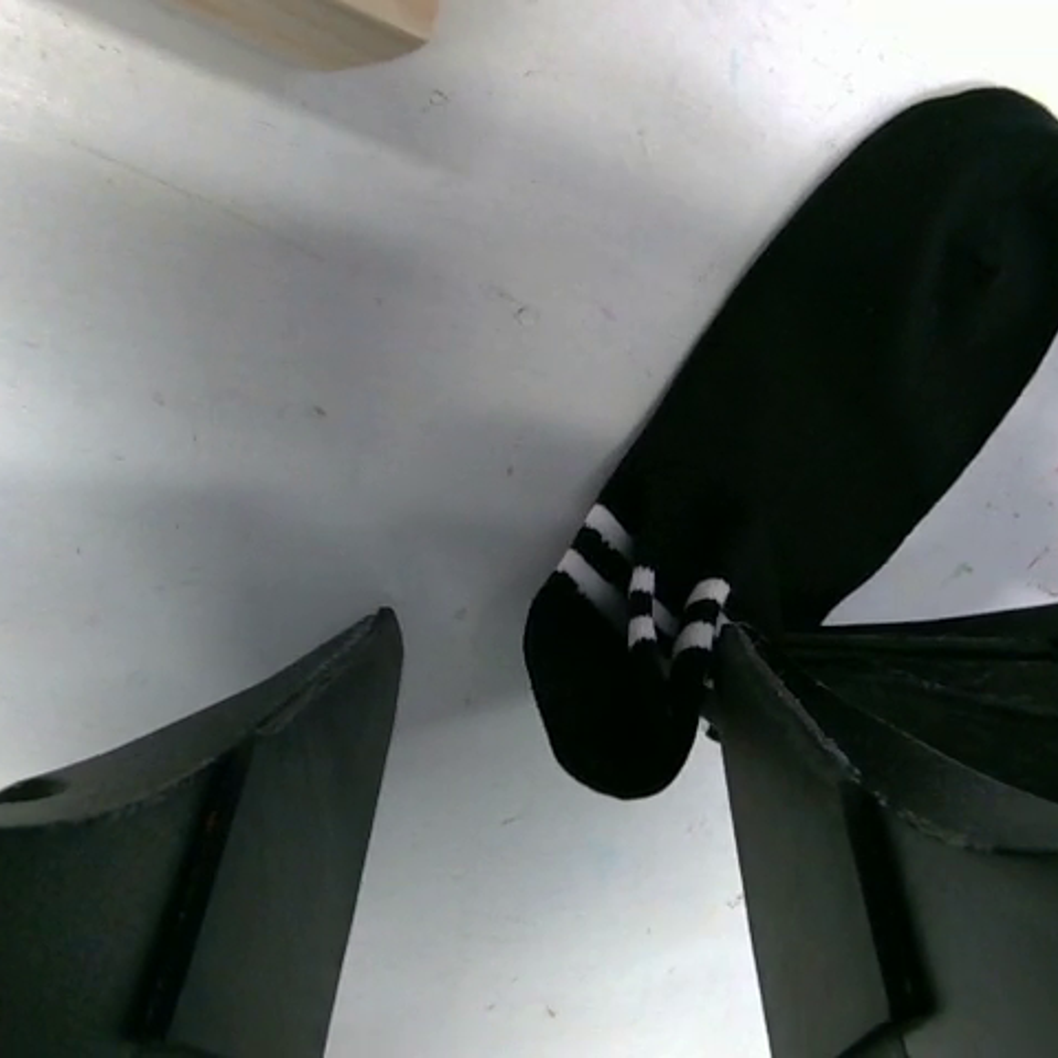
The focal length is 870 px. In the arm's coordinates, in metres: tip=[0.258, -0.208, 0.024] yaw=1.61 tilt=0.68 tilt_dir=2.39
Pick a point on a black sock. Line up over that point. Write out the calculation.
Black sock: at (884, 331)
Going straight down, the gripper lands at: (555, 637)
Offset right in the image ≈ 0.073 m
Offset up in the image ≈ 0.045 m
Image right, in the arm's axes = (cos(yaw), sin(yaw)) = (cos(1.61), sin(1.61)) = (-0.039, 0.999)
Image up, in the arm's axes = (-sin(yaw), cos(yaw)) = (-0.999, -0.039)
Move = offset right * image right + offset up * image up = 0.073 * (-0.039, 0.999) + 0.045 * (-0.999, -0.039) = (-0.048, 0.071) m
Target = tip + move = (0.258, -0.208) + (-0.048, 0.071) = (0.210, -0.137) m
Distance to move = sqrt((-0.048)^2 + 0.071^2) = 0.086 m
Lined up to begin with (within 0.02 m)? 0.086 >= 0.02, so no
